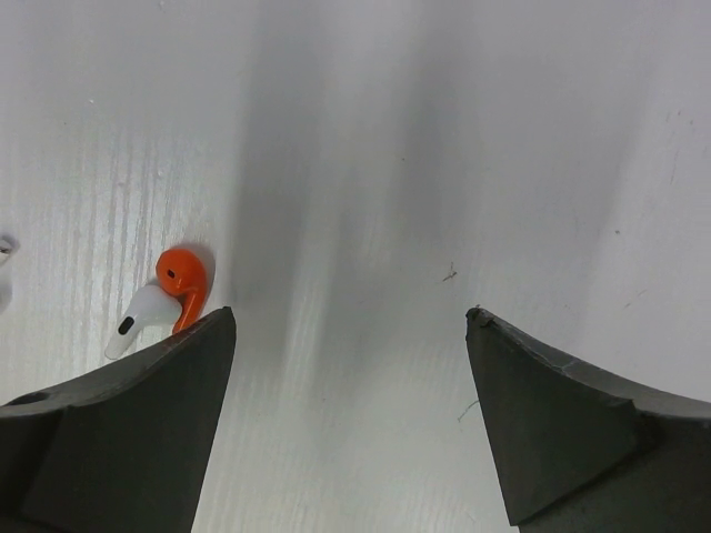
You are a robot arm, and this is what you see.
If the robot was trying to centre the orange-red earbud at (181, 272), did its aim overshoot to the left? -> no
Moving the orange-red earbud at (181, 272) the least distance sideways to touch a side border, which border, left or right, would it touch? -> left
Of left or right, which half of the picture contains the white earbud at (151, 308)? -> left
